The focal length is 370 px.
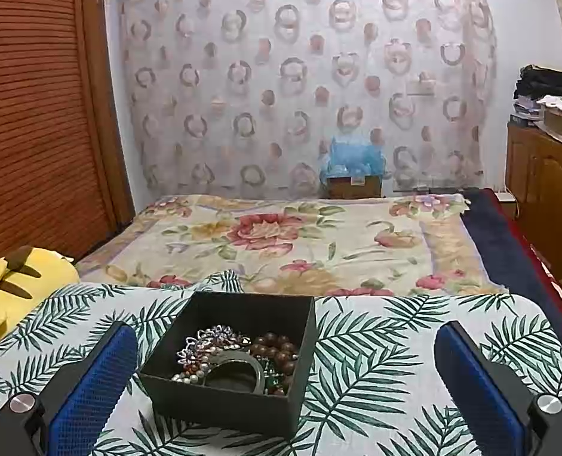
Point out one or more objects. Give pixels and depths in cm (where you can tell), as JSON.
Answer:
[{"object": "black open box", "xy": [227, 408], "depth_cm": 25.8}, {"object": "dark bangle", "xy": [237, 369]}, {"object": "yellow plush toy", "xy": [1, 284], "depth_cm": 64.8}]

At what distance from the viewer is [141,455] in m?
0.250

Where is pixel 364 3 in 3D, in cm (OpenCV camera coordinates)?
(47.2, -128.4, 179.0)

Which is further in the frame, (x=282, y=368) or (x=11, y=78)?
(x=11, y=78)

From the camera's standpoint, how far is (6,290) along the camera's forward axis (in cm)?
64.6

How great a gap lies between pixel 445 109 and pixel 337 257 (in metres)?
1.379

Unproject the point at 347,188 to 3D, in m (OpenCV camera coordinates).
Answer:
(0.362, -0.216, 1.970)

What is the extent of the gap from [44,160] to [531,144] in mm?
2251

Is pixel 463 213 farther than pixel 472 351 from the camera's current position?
Yes

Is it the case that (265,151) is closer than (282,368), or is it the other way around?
(282,368)

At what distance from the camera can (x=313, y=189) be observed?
89.52 inches

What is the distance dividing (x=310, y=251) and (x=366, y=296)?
0.736m

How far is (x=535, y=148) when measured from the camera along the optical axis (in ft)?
5.217

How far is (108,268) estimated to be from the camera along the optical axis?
103.3 centimetres

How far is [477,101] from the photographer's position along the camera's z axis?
73.00 inches

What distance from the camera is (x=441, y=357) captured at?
10.4 centimetres

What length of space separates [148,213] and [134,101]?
112.8 cm

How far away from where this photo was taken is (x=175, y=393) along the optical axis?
0.869 ft
